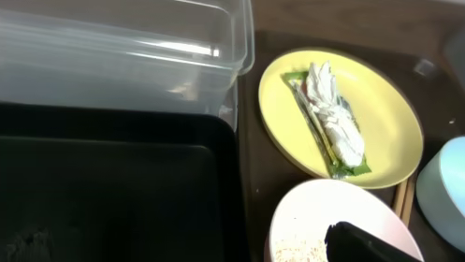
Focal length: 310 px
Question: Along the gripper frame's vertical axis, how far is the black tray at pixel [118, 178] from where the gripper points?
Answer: Down 8.7 cm.

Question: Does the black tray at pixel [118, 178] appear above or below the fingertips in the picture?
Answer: Above.

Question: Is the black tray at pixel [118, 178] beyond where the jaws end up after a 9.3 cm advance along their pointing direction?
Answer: Yes.

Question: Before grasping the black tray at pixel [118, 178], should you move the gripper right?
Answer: No.

